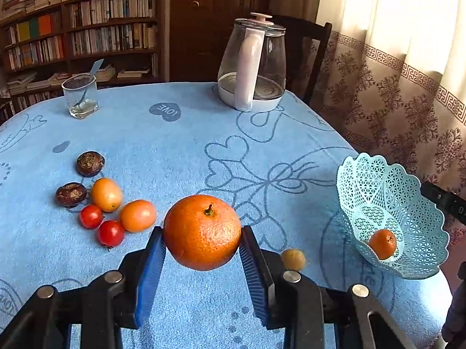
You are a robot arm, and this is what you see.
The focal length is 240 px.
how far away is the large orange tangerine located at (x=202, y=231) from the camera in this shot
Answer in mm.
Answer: 100 mm
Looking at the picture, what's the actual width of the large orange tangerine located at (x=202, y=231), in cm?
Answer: 3.7 cm
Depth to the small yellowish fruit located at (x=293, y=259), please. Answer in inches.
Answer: 8.3 in
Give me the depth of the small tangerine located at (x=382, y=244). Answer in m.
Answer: 0.210 m
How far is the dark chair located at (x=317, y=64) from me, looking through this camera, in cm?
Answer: 101.4 cm
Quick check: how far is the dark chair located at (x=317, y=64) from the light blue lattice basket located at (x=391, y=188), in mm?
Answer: 971 mm
